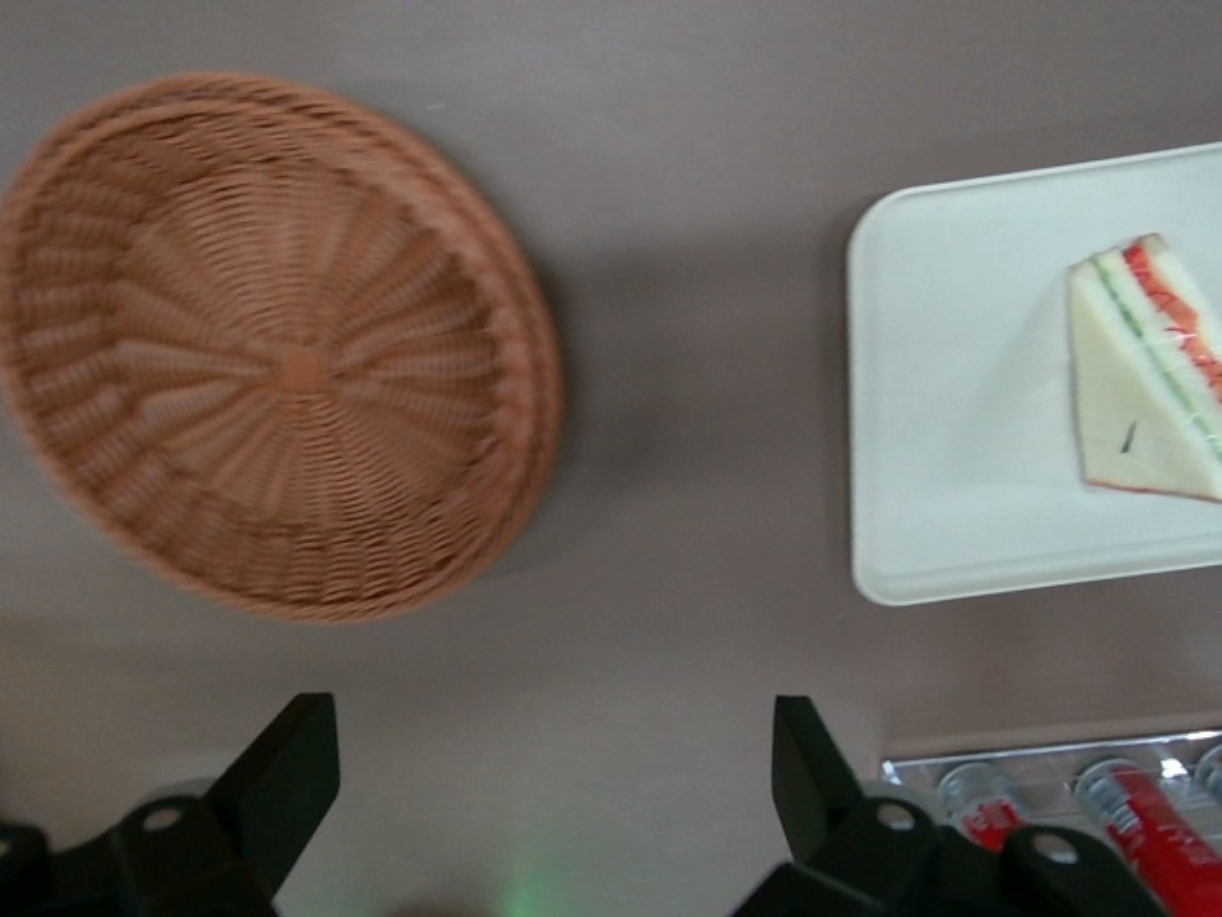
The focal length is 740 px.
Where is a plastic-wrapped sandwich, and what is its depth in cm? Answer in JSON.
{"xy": [1148, 333], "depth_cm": 39.5}
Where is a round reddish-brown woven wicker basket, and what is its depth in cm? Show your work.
Pixel: (281, 367)
Endpoints: (280, 83), (280, 616)
Span in the image = 616 − 83 = 533 px
Actual span ≈ 28.9 cm
Distance from the camera = focal length × actual span ÷ span in the image = 740 × 28.9 ÷ 533 = 40.1 cm
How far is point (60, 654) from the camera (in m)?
0.522
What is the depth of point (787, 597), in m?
0.505
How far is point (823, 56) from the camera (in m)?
0.371
